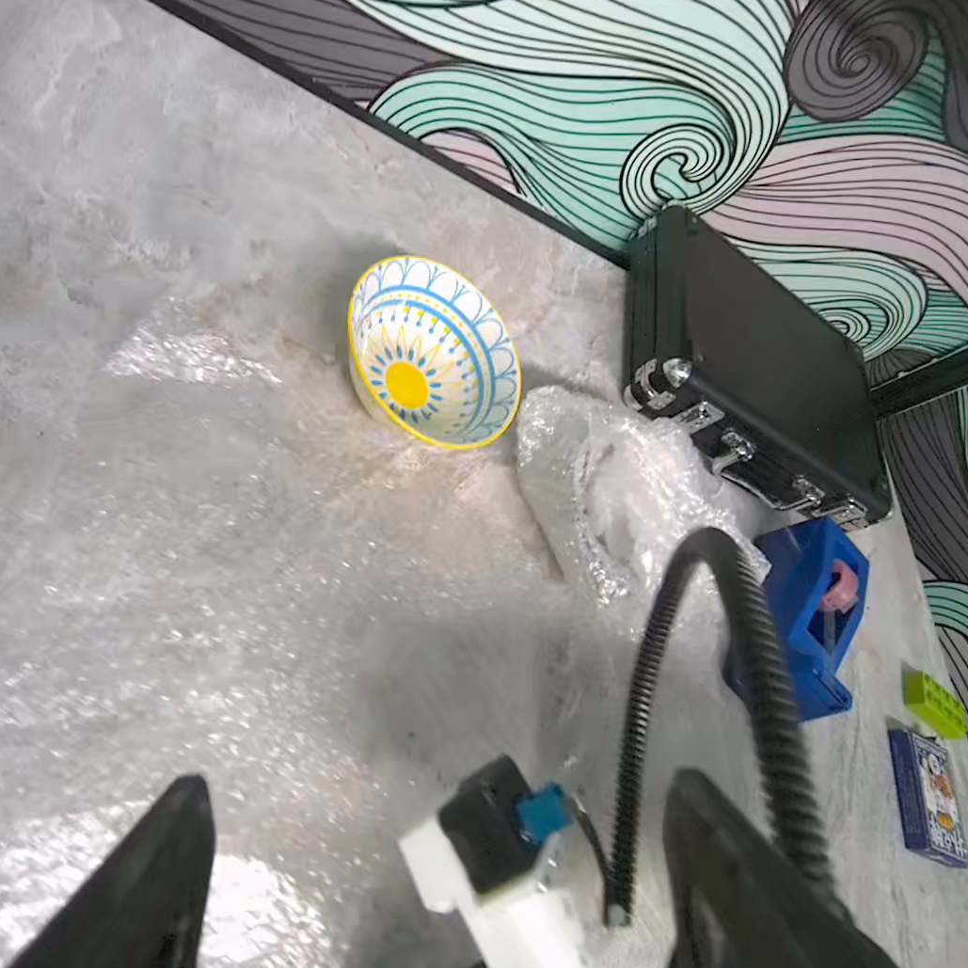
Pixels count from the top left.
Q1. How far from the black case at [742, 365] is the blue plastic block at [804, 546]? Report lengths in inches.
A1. approx 5.9 inches

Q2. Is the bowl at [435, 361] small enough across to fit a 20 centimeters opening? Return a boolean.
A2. True

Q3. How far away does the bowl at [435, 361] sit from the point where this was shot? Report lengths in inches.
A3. I'd say 17.2 inches.

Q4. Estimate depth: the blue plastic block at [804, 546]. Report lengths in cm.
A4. I'd say 52.3 centimeters.

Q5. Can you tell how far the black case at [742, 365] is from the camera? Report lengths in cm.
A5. 54.3 centimeters.

